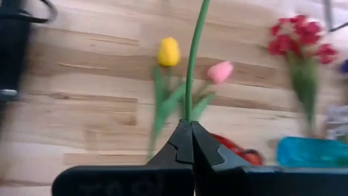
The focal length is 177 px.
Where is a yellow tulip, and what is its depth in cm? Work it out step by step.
Position in the image: (169, 52)
Edges: (168, 37), (168, 66)
Size in the image = 66 - 37 = 29 px
Actual size ≈ 4.6 cm
Depth = focal length · actual size / size in the image = 177 · 4.6 / 29 = 28.1 cm
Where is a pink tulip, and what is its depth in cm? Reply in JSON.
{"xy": [220, 71], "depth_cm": 29.6}
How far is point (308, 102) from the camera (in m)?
0.364
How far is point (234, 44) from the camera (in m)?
0.343
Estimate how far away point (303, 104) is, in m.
0.362
